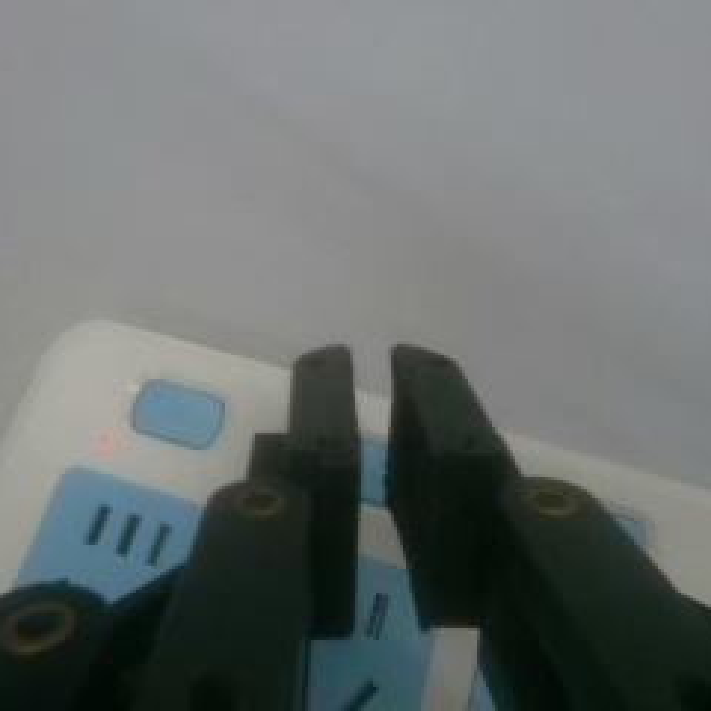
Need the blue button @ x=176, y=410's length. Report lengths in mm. 18 millimeters
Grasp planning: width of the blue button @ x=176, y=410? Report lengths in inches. 0.5 inches
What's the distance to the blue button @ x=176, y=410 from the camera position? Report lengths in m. 0.131 meters
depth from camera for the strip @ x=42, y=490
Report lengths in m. 0.126 meters
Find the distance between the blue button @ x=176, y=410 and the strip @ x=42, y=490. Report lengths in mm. 30 millimeters
